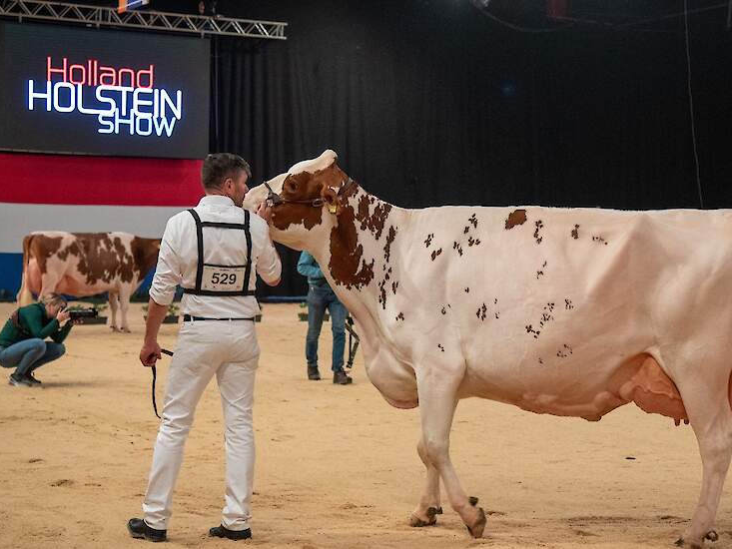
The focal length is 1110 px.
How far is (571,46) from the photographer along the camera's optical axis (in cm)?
2665

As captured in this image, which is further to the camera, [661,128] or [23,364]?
[661,128]

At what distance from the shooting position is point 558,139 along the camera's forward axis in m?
26.9

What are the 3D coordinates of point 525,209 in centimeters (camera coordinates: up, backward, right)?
(32, -548, 79)

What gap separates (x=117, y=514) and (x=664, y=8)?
887 inches

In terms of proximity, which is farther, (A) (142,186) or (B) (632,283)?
(A) (142,186)

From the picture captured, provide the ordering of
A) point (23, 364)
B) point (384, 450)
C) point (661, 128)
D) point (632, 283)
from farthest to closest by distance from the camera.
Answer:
point (661, 128) → point (23, 364) → point (384, 450) → point (632, 283)

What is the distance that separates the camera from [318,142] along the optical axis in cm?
2458

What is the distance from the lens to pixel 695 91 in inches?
1076

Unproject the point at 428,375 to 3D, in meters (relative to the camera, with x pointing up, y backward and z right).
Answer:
(-0.49, -5.34, 0.30)

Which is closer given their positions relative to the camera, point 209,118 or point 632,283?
point 632,283

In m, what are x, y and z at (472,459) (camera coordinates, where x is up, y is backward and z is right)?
(-1.23, -7.32, 0.71)

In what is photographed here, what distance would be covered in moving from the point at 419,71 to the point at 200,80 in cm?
558

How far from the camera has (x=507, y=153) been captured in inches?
1043

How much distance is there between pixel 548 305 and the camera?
17.1 feet

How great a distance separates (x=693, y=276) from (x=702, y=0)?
20928 millimetres

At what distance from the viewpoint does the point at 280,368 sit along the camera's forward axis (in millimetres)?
12354

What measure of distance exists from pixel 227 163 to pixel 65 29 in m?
17.0

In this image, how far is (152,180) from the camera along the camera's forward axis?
2324 centimetres

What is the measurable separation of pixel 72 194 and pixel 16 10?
373cm

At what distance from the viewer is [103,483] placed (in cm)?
645

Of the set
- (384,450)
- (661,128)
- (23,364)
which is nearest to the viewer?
(384,450)

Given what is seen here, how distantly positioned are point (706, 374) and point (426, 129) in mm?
20991
